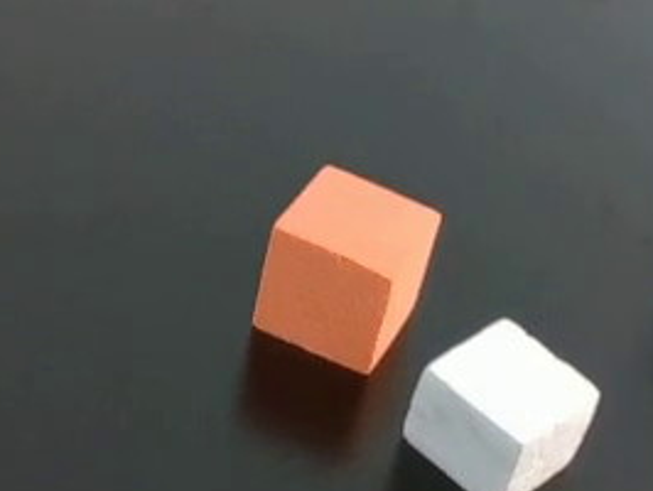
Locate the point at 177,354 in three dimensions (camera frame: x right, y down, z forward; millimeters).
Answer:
(-40, 29, 405)

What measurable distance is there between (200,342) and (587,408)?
0.353ft

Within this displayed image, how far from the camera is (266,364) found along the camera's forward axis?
0.409 meters

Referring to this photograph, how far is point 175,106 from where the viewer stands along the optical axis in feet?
1.666

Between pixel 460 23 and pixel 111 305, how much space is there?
242 millimetres

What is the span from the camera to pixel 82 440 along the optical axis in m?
0.374

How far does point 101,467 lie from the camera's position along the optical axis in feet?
1.205

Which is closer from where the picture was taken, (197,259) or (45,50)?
(197,259)

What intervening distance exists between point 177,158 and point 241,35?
9.1cm

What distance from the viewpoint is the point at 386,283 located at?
1.285 ft

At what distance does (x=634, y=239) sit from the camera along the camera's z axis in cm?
49.8

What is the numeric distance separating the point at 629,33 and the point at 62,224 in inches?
11.42

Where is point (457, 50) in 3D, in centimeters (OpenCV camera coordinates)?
(5.1, -7.7, 58.5)

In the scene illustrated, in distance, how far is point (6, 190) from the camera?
1.480 ft

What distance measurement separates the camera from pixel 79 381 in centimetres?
39.1

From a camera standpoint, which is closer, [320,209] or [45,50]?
[320,209]

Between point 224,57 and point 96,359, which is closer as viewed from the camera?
point 96,359

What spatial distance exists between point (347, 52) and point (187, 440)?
22.5 centimetres

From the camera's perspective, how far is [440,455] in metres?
0.385

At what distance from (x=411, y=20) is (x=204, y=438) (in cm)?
26.4

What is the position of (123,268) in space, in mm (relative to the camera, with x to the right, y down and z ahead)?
(-57, 7, 431)
